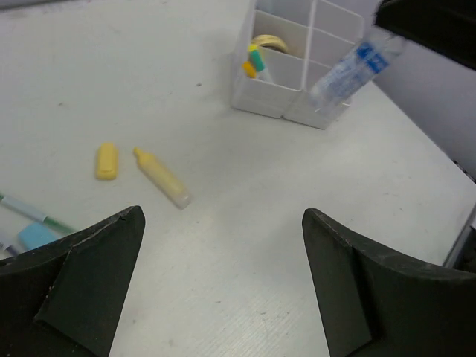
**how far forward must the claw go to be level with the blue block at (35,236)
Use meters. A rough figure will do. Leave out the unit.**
0.06

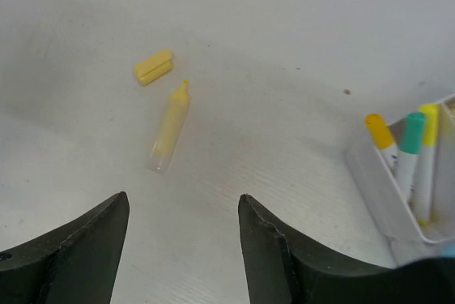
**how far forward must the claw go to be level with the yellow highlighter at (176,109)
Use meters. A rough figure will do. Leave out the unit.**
0.18

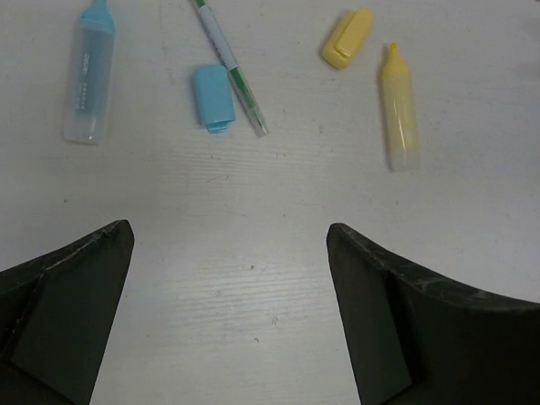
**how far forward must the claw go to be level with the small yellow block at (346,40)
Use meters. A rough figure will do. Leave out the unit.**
0.17

